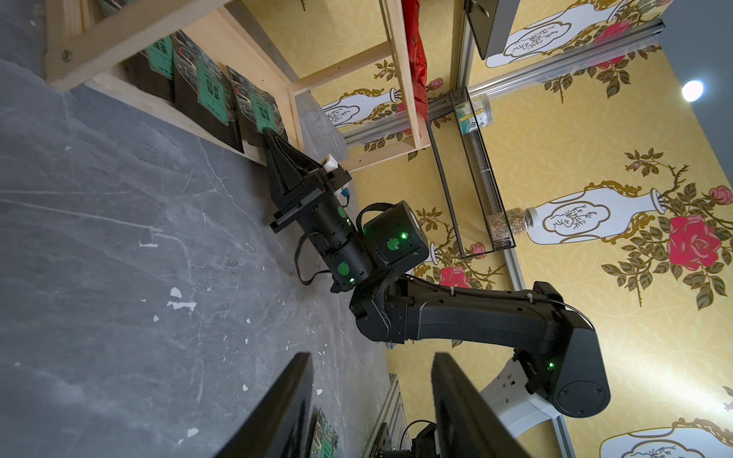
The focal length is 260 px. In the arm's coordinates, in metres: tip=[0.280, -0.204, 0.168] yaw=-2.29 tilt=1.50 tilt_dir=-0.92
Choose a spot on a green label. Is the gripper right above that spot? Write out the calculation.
Green label: pixel (212, 97)
Going straight down, the gripper lands at: (59, 418)
Gap right in the image: about -0.080 m (as if seen from straight overhead; perspective puts the point's pixel right of the landing spot)
Gap up in the image: about 0.221 m
Image right, in the arm's axes = (cos(yaw), sin(yaw)) = (cos(-2.29), sin(-2.29)) = (-0.659, -0.752)
Image up, in the arm's axes = (-sin(yaw), cos(yaw)) = (0.752, -0.659)
Move = gap right * image right + gap up * image up = -0.080 * (-0.659, -0.752) + 0.221 * (0.752, -0.659) = (0.219, -0.085) m
Goal = tip + move = (0.280, -0.204) + (0.219, -0.085) = (0.499, -0.289) m
Length of the move = sqrt(0.219^2 + (-0.085)^2) = 0.235 m
Lined up (within 0.02 m)? 0.235 >= 0.02, so no
